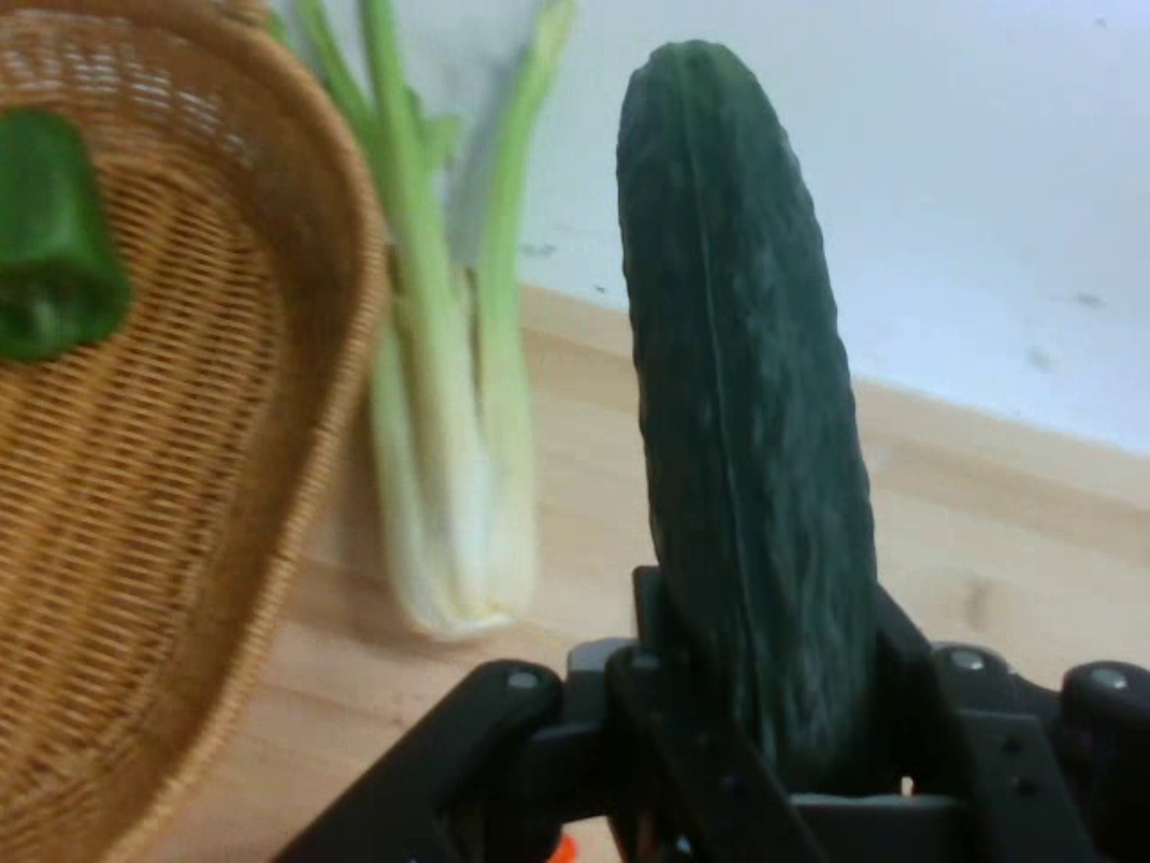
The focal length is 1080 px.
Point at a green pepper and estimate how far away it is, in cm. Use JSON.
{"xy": [56, 234], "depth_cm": 38.2}
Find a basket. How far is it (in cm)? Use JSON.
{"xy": [198, 540], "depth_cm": 40.7}
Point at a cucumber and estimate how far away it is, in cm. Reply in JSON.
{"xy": [748, 394], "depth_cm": 13.9}
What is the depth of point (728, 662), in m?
0.134
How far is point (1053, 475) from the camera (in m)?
0.433
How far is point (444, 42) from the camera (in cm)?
47.4
